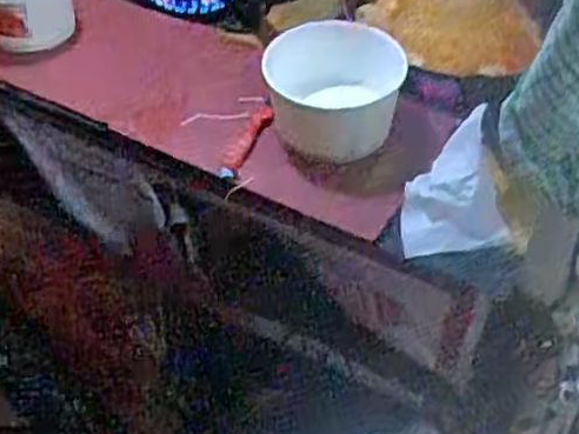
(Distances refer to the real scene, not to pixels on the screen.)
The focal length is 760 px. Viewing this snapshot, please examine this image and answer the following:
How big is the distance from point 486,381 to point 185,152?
1.188ft

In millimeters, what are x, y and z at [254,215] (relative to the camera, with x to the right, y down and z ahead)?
(-31, -1, 687)

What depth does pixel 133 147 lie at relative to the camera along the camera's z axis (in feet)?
2.31

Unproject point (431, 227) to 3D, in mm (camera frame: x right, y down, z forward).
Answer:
(118, 9, 630)

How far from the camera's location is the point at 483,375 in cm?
66.5

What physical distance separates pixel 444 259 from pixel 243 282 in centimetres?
20.6

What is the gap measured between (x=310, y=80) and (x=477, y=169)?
19.2cm

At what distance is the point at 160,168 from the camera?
0.70 meters

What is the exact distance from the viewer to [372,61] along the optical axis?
2.386ft

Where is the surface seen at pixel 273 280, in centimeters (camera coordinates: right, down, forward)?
(-1.5, 6.0, 71.9)

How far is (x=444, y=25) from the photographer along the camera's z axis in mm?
861

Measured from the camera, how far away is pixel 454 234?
0.61m

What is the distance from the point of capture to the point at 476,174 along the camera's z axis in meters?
0.63

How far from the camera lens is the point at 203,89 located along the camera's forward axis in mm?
987

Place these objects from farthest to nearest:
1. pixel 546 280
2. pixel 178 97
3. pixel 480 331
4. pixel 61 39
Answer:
pixel 178 97, pixel 61 39, pixel 480 331, pixel 546 280

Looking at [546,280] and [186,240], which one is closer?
[546,280]

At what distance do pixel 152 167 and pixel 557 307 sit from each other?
371 mm

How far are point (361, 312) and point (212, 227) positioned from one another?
160mm

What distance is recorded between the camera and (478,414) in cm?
69.3

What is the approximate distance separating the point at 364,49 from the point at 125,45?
0.33 meters

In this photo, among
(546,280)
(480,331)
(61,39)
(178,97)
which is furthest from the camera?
(178,97)

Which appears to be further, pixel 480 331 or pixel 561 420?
pixel 561 420

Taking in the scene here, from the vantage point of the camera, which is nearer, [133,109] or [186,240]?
[186,240]
